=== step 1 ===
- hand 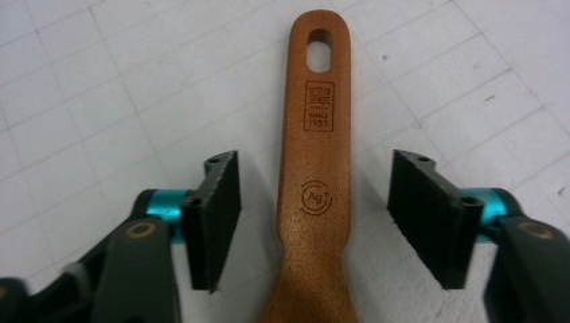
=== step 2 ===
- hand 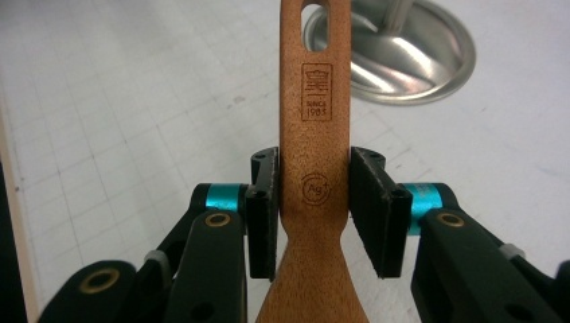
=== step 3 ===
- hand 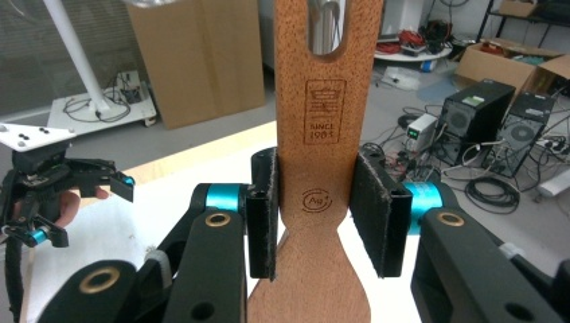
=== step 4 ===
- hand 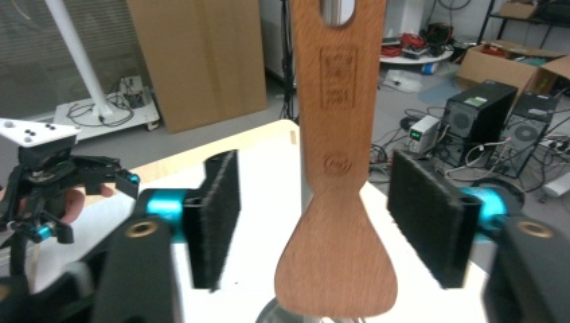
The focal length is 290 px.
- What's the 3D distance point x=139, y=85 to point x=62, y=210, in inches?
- about 82.3 inches
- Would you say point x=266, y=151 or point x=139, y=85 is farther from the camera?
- point x=139, y=85
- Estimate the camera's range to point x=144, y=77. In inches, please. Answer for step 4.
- about 95.3 inches
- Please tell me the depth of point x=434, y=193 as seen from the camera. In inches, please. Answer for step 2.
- about 3.0 inches
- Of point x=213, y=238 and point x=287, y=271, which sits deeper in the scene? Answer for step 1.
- point x=287, y=271
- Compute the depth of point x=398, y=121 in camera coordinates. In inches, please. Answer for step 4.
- about 78.9 inches
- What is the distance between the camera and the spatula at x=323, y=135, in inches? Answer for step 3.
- about 3.4 inches
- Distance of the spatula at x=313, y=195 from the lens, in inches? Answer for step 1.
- about 3.9 inches
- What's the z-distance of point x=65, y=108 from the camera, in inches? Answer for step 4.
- about 87.9 inches
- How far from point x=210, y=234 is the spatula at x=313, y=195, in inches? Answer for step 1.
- about 1.7 inches
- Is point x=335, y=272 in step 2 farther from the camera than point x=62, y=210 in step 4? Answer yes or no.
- no
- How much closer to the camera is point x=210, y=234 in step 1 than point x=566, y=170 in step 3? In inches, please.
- 53.0 inches
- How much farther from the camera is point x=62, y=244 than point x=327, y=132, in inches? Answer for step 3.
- about 9.1 inches
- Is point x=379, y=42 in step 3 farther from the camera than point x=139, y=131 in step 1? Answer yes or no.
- yes
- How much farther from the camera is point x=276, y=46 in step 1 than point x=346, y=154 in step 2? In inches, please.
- 1.3 inches
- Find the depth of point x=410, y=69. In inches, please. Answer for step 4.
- about 106.8 inches
